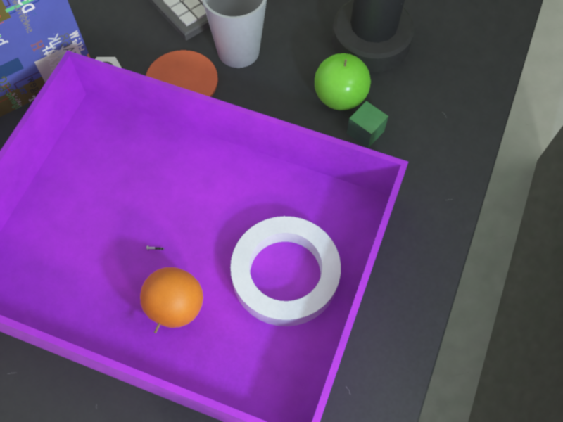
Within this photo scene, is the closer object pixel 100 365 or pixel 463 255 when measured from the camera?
pixel 100 365

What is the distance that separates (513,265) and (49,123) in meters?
1.07

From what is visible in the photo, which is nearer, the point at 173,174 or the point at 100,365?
the point at 100,365

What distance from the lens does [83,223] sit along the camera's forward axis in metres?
0.71

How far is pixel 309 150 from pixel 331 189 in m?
0.06

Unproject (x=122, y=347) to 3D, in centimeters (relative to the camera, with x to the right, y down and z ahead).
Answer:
(-16.1, 13.8, 65.6)

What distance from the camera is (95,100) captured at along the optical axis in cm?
78.6

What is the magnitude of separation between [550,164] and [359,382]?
0.99 m

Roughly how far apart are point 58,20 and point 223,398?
1.464 feet

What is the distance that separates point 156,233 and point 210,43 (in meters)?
0.27

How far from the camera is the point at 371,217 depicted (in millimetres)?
722

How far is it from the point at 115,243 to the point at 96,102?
0.19 meters

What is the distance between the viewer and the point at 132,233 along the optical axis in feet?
2.33

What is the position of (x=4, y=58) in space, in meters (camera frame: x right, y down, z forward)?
(-0.305, -0.169, 0.712)

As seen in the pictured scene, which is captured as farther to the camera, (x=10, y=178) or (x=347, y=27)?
(x=347, y=27)

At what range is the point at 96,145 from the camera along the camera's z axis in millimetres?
759

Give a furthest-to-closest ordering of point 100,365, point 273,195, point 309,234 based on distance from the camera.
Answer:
point 273,195 > point 309,234 > point 100,365

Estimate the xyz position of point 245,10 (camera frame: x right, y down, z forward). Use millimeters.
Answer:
(-45, -247, 797)

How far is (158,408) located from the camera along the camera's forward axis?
0.63 m

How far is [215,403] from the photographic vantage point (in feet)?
1.85

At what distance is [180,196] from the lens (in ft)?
2.40

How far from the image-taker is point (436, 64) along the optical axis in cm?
82.0

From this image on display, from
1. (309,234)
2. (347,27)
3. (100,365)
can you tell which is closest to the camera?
(100,365)
